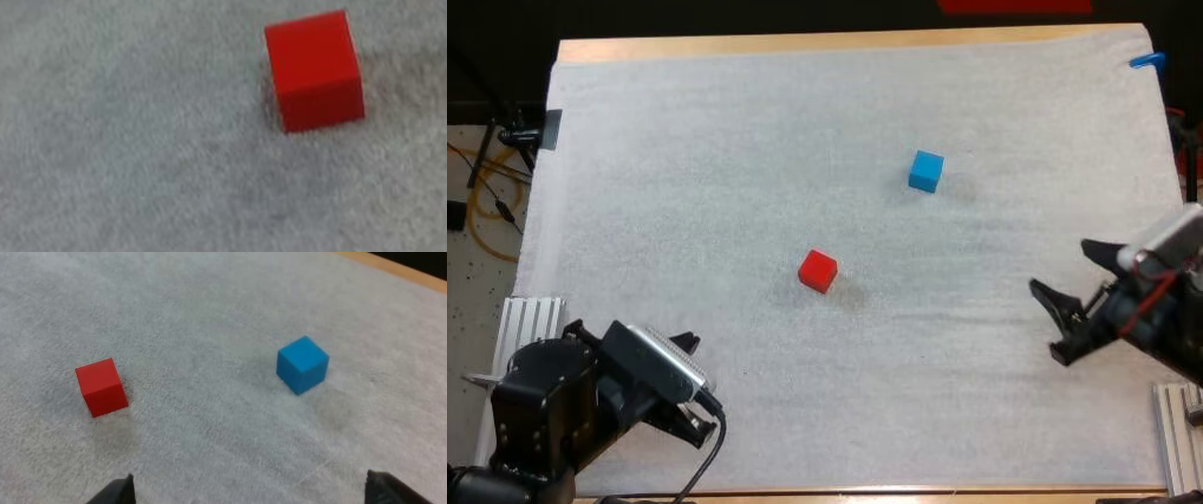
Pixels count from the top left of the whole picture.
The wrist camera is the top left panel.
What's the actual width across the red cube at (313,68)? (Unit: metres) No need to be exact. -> 0.04 m
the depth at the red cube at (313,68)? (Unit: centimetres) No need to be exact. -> 39 cm
